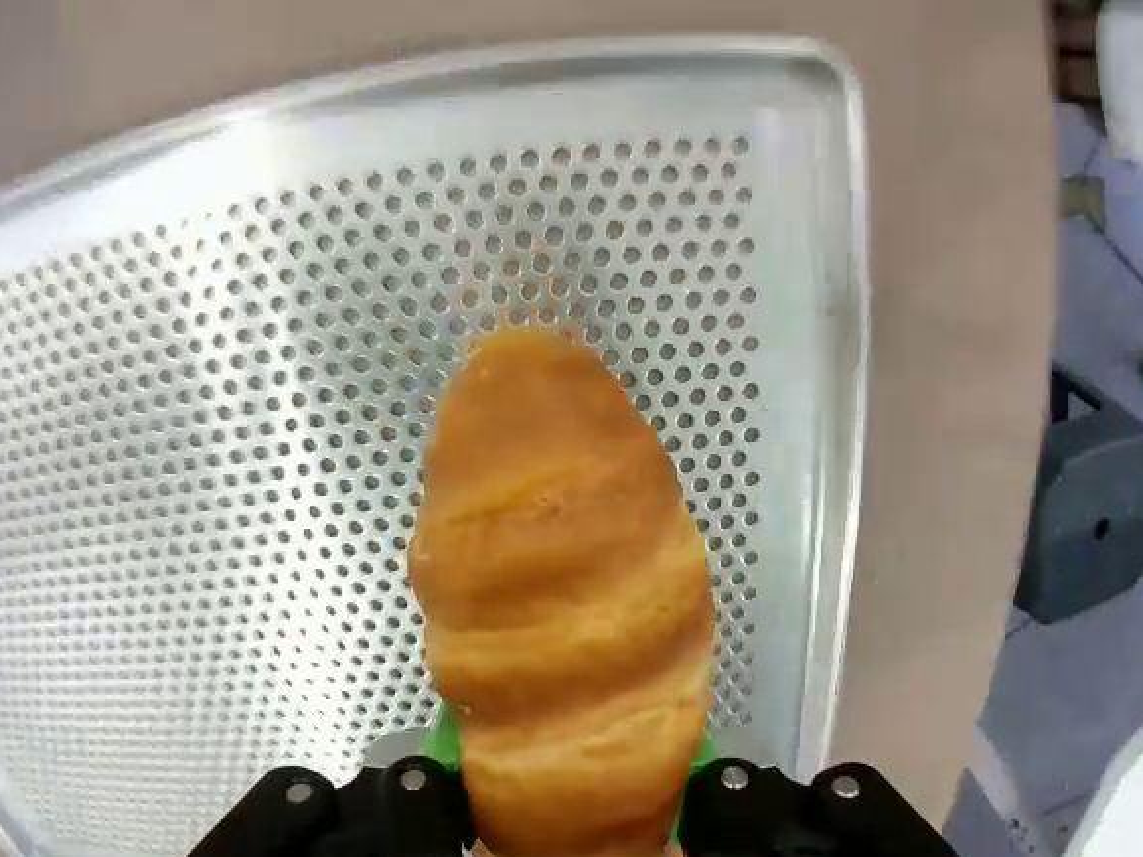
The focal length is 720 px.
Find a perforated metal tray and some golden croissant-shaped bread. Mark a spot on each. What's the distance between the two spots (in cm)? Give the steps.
Perforated metal tray: pixel (200, 330), depth ≈ 18.6 cm
Golden croissant-shaped bread: pixel (555, 553), depth ≈ 9.7 cm
Gap across the image ≈ 11.8 cm
Depth gap = 18.6 - 9.7 = 8.9 cm
Distance = √(gap across the image² + depth gap²) = √(11.8² + 8.9²) = 14.8 cm
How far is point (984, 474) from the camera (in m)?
0.22
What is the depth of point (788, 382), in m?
0.20
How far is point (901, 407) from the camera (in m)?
0.21
